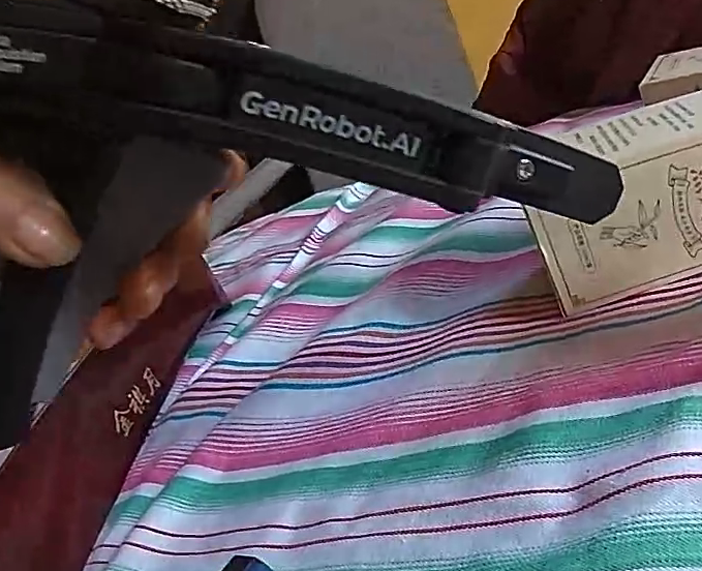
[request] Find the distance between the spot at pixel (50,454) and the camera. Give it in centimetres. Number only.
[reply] 24.5
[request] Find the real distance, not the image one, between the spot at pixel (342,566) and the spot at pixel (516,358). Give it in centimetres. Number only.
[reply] 9.2
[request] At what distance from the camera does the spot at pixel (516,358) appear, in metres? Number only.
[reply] 0.209
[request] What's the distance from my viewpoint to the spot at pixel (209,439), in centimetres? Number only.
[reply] 25.1
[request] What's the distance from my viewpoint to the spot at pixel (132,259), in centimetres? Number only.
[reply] 16.0
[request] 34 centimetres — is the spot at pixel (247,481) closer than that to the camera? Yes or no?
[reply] yes
